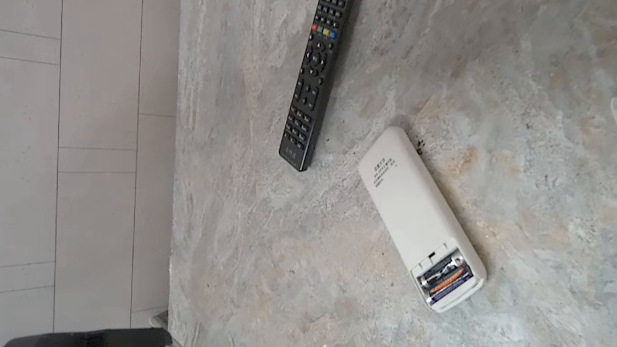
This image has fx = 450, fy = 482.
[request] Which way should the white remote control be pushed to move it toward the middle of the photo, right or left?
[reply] left
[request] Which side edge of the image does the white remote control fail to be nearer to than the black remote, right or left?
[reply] left
